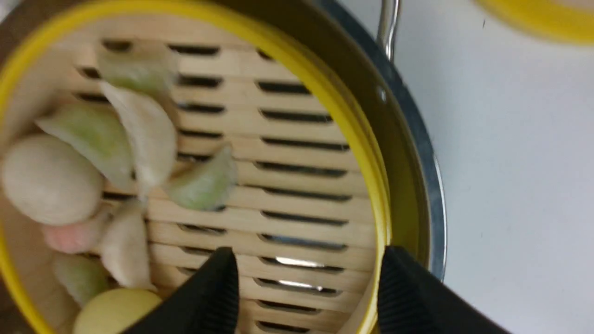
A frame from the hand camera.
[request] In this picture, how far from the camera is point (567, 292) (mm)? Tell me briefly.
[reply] It's roughly 262 mm from the lens.
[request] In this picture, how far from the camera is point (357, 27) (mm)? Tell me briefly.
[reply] It's roughly 176 mm from the lens.
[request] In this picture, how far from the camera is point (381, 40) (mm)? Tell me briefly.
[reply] It's roughly 245 mm from the lens.
